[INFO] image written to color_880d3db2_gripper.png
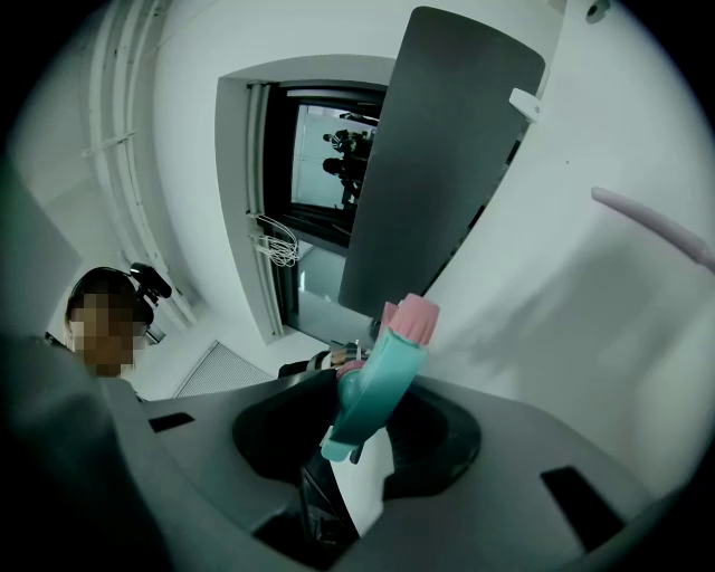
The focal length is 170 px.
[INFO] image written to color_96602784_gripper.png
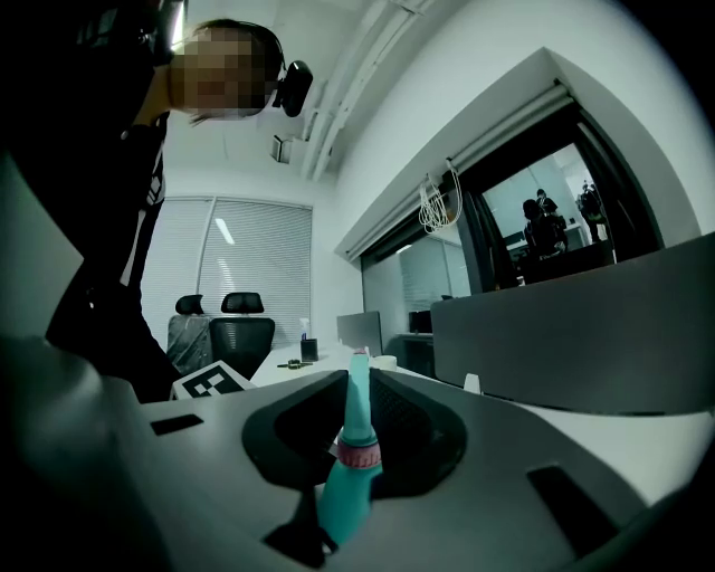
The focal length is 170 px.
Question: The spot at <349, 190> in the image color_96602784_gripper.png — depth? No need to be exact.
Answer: Approx. 1559 millimeters.

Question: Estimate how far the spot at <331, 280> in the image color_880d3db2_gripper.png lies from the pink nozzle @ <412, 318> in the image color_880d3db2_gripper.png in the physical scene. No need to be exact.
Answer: Approx. 1954 millimeters.

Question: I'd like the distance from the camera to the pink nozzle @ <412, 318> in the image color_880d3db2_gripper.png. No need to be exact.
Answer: Approx. 64 millimeters.

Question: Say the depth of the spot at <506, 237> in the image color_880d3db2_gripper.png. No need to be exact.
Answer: Approx. 197 millimeters.

